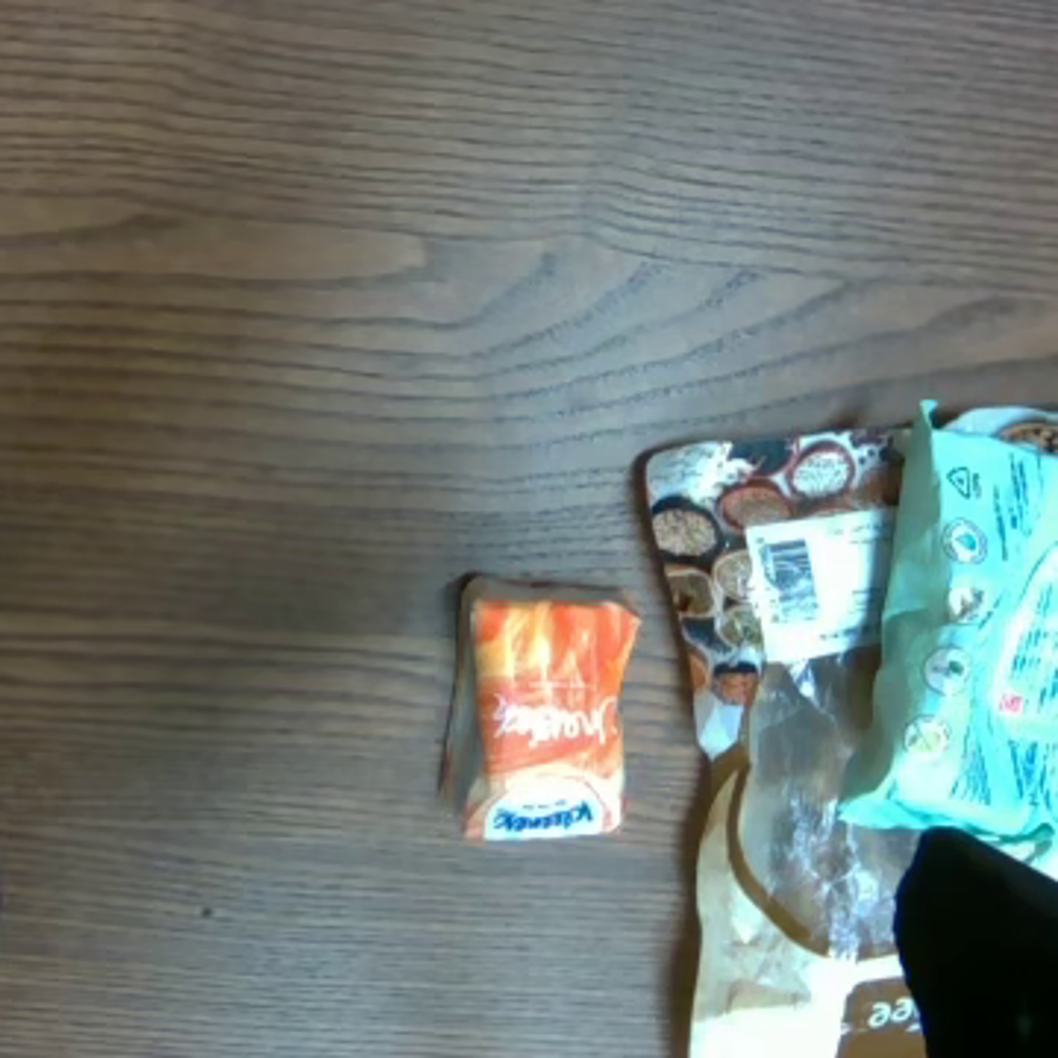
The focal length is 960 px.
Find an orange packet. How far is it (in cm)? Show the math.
Location: (548, 633)
Opposite edges: (455, 706), (619, 721)
Size in the image = sqrt((619 - 455)**2 + (721 - 706)**2) = 165 px
Real size ~ 4.8 cm
Depth = focal length * real size / size in the image = 960 * 4.8 / 165 = 27.9 cm
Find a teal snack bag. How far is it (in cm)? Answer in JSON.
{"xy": [1018, 501], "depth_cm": 26.2}
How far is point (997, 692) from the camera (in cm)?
25.8
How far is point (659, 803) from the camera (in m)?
0.315
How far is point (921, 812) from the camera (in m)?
0.252
